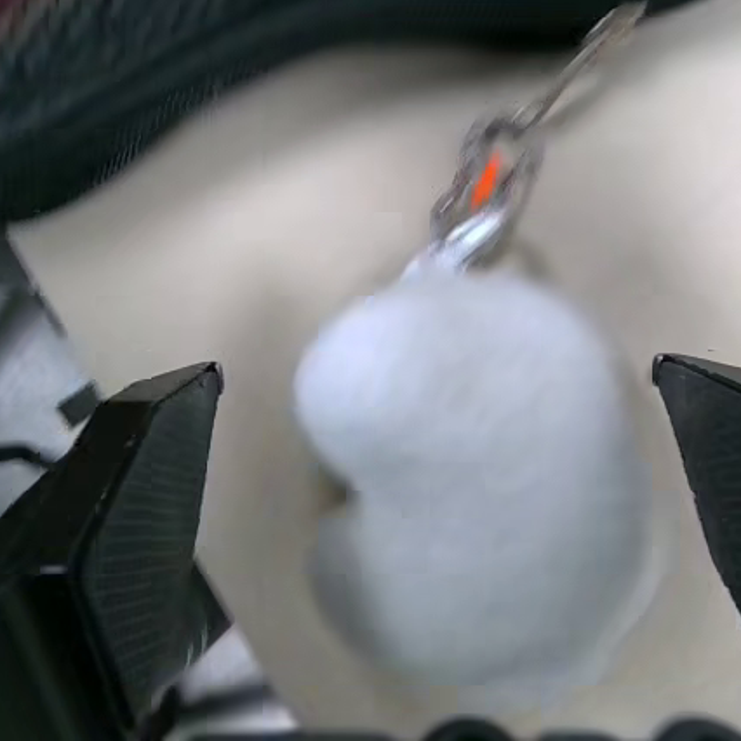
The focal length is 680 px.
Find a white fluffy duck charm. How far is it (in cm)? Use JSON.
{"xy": [480, 559], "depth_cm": 9.4}
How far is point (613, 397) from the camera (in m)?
0.10
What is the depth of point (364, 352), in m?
0.10
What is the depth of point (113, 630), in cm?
6.5
